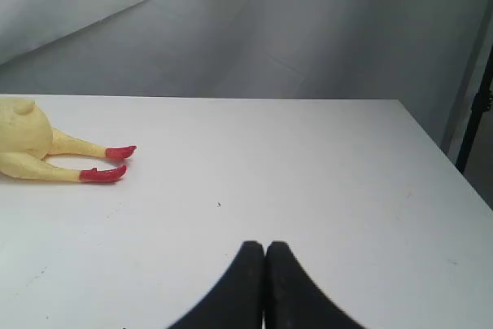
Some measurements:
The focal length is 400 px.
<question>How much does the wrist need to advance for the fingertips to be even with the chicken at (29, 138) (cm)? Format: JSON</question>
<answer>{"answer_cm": 33}</answer>
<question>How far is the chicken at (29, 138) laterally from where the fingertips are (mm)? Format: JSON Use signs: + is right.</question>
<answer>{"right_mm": -248}</answer>
